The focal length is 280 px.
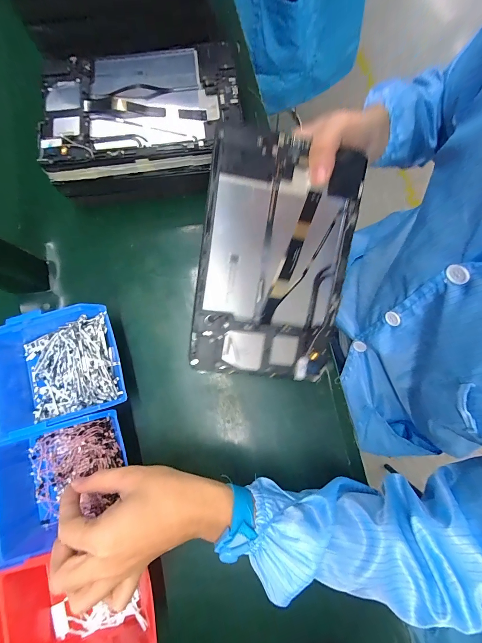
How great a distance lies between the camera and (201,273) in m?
0.282

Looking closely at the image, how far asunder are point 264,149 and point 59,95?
0.926ft

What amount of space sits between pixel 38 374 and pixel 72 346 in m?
0.070

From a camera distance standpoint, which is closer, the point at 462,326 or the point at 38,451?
the point at 462,326

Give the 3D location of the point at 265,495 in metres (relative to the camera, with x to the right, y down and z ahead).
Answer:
(0.024, 0.170, 0.271)

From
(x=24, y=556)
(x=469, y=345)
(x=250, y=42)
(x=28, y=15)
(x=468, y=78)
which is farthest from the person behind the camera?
(x=250, y=42)

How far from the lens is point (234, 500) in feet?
0.836

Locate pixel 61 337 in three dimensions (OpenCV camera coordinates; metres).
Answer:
(-0.227, 0.020, 0.352)

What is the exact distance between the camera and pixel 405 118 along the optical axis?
316 millimetres

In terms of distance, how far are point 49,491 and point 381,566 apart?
1.187 feet

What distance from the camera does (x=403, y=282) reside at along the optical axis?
32.4 cm

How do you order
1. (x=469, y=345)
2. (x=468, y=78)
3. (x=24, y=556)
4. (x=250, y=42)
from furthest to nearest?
(x=250, y=42) > (x=468, y=78) > (x=24, y=556) > (x=469, y=345)

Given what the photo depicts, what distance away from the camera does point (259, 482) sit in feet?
0.966

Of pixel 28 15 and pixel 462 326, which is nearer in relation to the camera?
pixel 462 326

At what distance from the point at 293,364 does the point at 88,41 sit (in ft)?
1.753

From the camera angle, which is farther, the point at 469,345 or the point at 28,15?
the point at 28,15

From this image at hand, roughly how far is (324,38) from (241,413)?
3.130 feet

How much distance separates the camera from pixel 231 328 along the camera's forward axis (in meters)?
0.294

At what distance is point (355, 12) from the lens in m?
0.726

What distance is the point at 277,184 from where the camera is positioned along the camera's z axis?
269 millimetres

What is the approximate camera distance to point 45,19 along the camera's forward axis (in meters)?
0.361

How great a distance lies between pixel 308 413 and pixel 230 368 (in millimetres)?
125

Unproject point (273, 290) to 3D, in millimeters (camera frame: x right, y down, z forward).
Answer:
(33, -32, 286)
